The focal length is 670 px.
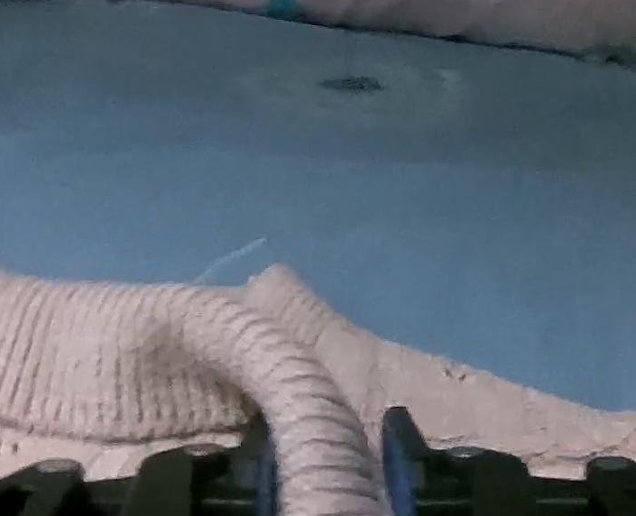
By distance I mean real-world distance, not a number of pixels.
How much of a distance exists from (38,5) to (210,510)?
2.388ft

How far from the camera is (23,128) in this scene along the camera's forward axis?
382mm

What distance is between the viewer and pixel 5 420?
14.8 cm

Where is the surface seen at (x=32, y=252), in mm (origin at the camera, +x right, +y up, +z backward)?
(-120, 3, -265)

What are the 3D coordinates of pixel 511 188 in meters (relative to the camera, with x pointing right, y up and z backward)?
(0.099, 0.036, -0.336)

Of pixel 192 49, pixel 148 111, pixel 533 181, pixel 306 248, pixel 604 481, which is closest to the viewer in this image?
pixel 604 481

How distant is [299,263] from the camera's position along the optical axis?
0.872 feet

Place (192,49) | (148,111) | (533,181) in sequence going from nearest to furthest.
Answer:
(533,181) < (148,111) < (192,49)

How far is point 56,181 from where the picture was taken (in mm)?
322

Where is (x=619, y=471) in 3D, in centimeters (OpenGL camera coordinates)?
(4.3, -3.0, -8.5)

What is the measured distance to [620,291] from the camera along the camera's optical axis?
0.26 metres

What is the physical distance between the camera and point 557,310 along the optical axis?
0.25m

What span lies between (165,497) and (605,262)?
247 millimetres

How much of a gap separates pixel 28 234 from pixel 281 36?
1.186ft

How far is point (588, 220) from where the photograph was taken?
12.26 inches

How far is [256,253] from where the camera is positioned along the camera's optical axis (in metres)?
0.27

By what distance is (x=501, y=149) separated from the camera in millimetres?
384

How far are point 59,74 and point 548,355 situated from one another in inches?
16.25

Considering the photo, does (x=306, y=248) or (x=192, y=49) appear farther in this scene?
(x=192, y=49)

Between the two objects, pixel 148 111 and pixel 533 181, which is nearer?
pixel 533 181

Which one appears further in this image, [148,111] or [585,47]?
[585,47]

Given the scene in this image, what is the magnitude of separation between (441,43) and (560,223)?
345 millimetres

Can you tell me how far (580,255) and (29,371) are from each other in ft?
0.75
